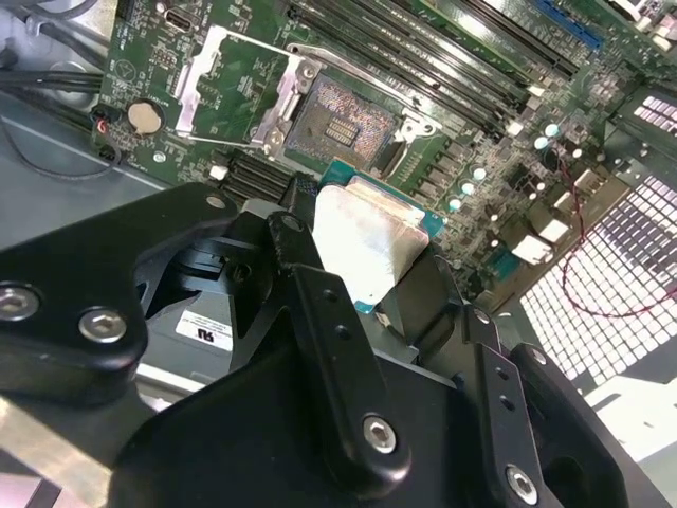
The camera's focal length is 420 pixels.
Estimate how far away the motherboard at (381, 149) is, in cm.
27.6
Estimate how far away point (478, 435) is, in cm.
7.5
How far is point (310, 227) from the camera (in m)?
0.117
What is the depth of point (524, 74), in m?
0.238
